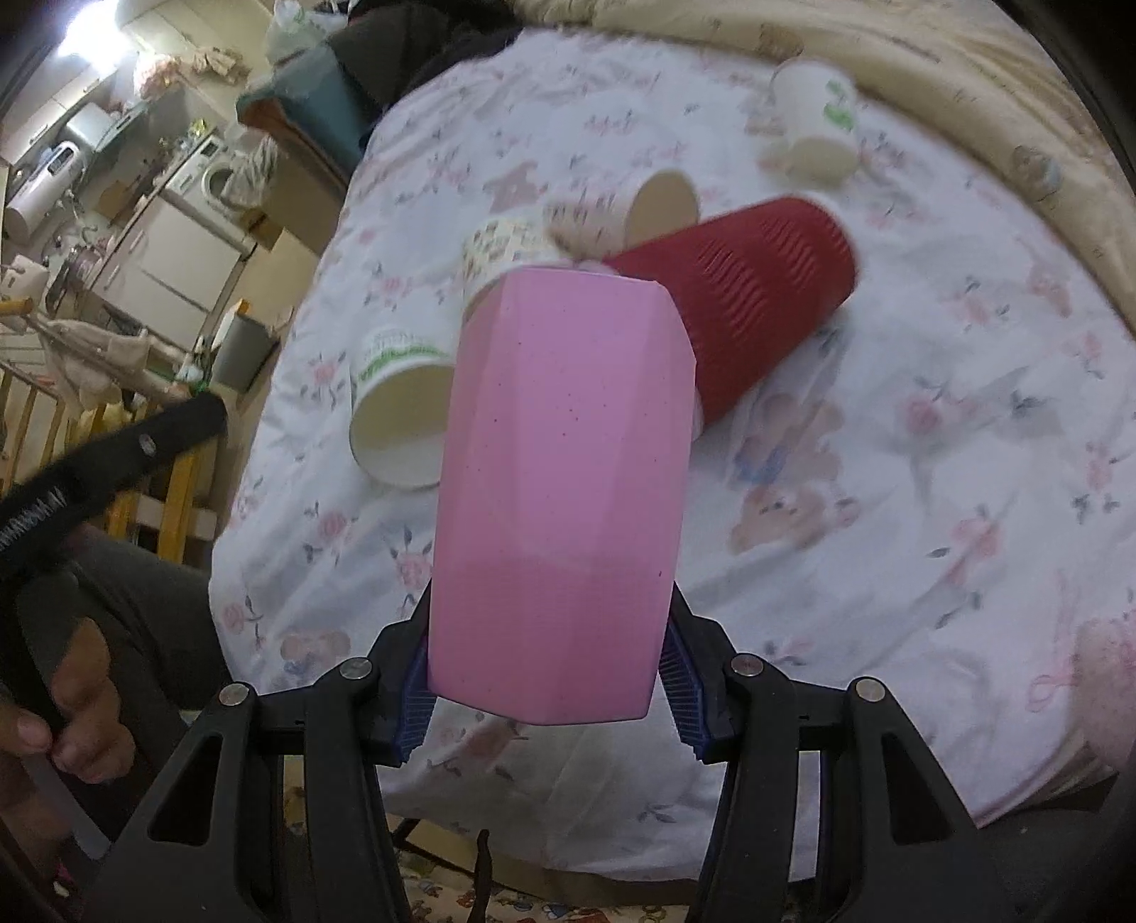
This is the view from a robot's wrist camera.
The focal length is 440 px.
- The plain pink cup seen at (x=566, y=459): how wide? Reply in plain English.
- That'd be about 0.050 m.
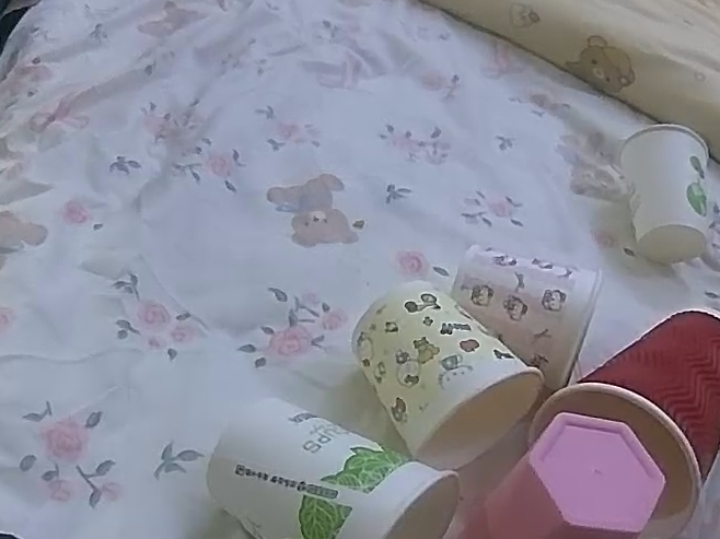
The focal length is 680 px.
- The yellow patterned cup seen at (x=448, y=382): how wide? Reply in plain English.
- That'd be about 0.057 m.
